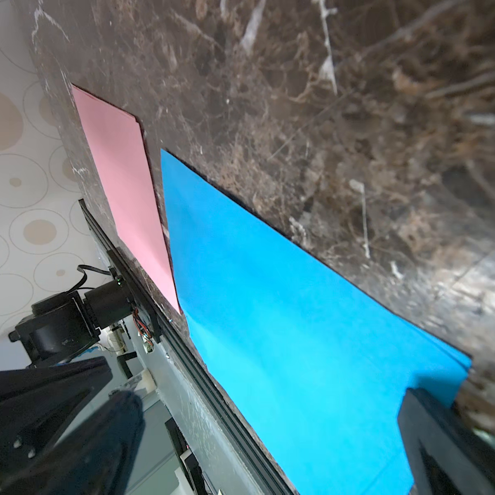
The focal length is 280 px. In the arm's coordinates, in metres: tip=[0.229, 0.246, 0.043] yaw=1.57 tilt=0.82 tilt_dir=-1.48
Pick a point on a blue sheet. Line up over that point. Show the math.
Blue sheet: pixel (312, 358)
Where the gripper would land: (336, 343)
Offset right in the picture ≈ -0.011 m
Offset up in the picture ≈ -0.019 m
Picture right, in the arm's axes = (cos(yaw), sin(yaw)) = (cos(1.57), sin(1.57)) = (0.001, 1.000)
Picture up, in the arm's axes = (-sin(yaw), cos(yaw)) = (-1.000, 0.001)
Move = offset right · picture right + offset up · picture up = -0.011 · (0.001, 1.000) + (-0.019) · (-1.000, 0.001) = (0.019, -0.011) m
Goal = tip + move = (0.229, 0.246) + (0.019, -0.011) = (0.248, 0.235) m
Distance to move = √(0.019² + (-0.011)²) = 0.022 m
Lined up to begin with (within 0.02 m)? 0.022 ≥ 0.02, so no
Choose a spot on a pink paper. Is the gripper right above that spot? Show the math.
Pink paper: pixel (112, 129)
Where the gripper would land: (336, 343)
Offset right in the picture ≈ -0.246 m
Offset up in the picture ≈ 0.050 m
Picture right, in the arm's axes = (cos(yaw), sin(yaw)) = (cos(1.57), sin(1.57)) = (0.001, 1.000)
Picture up, in the arm's axes = (-sin(yaw), cos(yaw)) = (-1.000, 0.001)
Move = offset right · picture right + offset up · picture up = -0.246 · (0.001, 1.000) + 0.050 · (-1.000, 0.001) = (-0.050, -0.246) m
Goal = tip + move = (0.229, 0.246) + (-0.050, -0.246) = (0.179, 0.000) m
Distance to move = √((-0.050)² + (-0.246)²) = 0.251 m
Lined up (within 0.02 m)? 0.251 ≥ 0.02, so no
